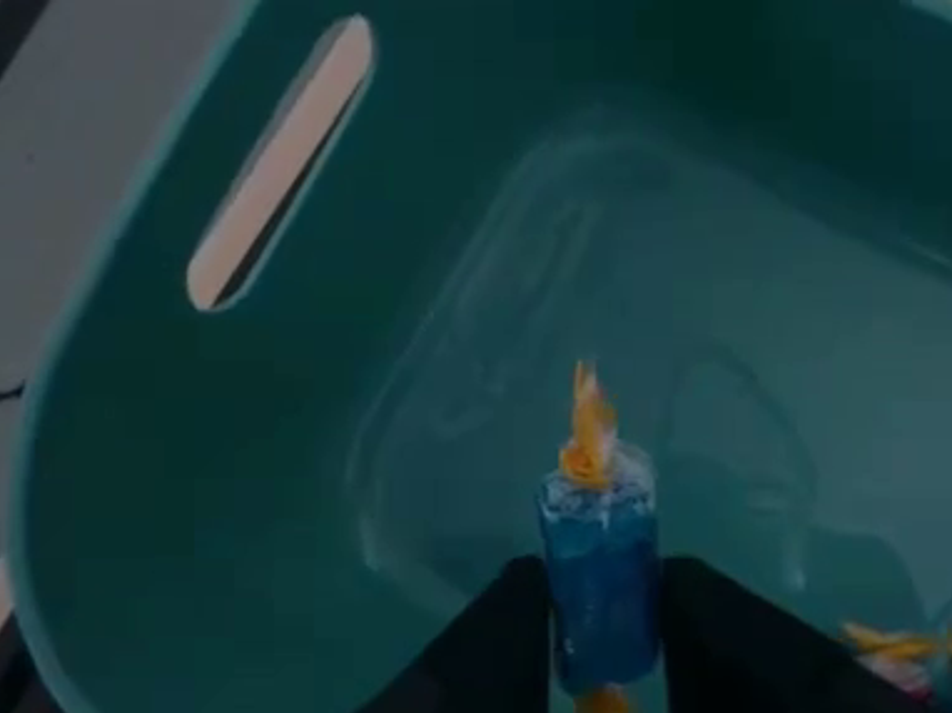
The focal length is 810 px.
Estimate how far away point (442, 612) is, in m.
0.163
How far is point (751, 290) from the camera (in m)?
0.160
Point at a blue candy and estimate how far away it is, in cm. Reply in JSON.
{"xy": [599, 554], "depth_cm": 9.9}
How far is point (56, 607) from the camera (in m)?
0.097
